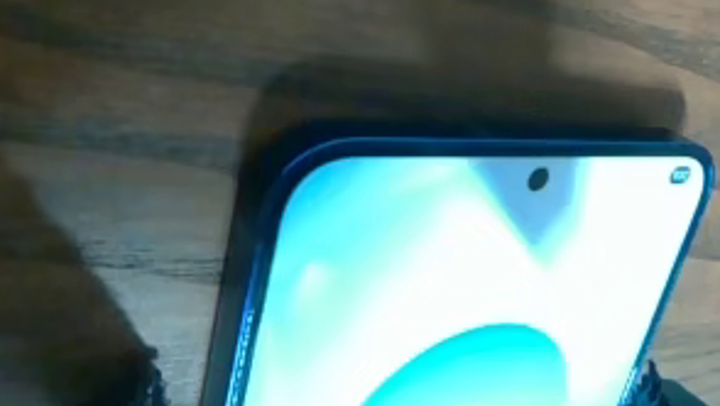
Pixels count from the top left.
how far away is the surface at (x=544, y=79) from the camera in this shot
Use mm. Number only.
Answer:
108
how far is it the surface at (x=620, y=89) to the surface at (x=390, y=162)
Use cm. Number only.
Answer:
4.6
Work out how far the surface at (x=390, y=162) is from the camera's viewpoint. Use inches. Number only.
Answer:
3.6
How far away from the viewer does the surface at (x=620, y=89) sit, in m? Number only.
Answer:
0.117
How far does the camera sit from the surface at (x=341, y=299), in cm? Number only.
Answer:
9.7
